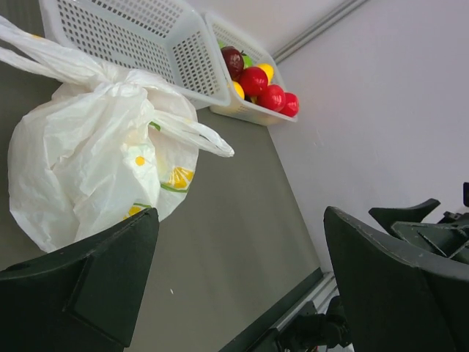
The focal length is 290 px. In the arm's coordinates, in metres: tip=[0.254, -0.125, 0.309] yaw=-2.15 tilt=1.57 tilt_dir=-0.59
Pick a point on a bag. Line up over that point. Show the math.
Bag: at (108, 150)
Where the gripper would land: (37, 312)
Error right in the image: about -0.030 m (measured parallel to the ground, though from here the point appears right of the landing spot)
Error up in the image: about 0.135 m
Image right, in the arm's axes = (cos(yaw), sin(yaw)) = (cos(-2.15), sin(-2.15)) = (-0.547, -0.837)
Image up, in the arm's axes = (-sin(yaw), cos(yaw)) = (0.837, -0.547)
Move = error right * image right + error up * image up = -0.030 * (-0.547, -0.837) + 0.135 * (0.837, -0.547) = (0.129, -0.049) m
Target = tip + move = (0.254, -0.125) + (0.129, -0.049) = (0.383, -0.174) m
Length of the move = sqrt(0.129^2 + (-0.049)^2) = 0.138 m
Lined up before the move (within 0.02 m)? 0.138 >= 0.02, so no
